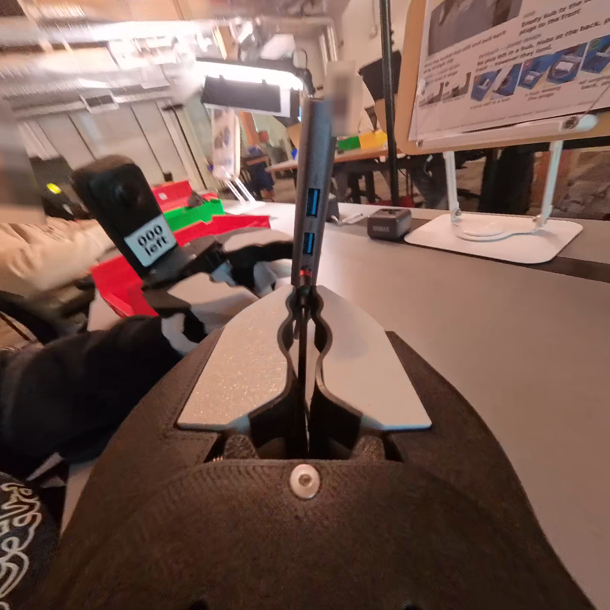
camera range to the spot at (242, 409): 2.7 in
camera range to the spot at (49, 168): 174.9 in
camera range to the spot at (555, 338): 9.8 in
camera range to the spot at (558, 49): 11.2 in
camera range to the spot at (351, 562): 1.6 in
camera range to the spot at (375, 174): 156.6 in
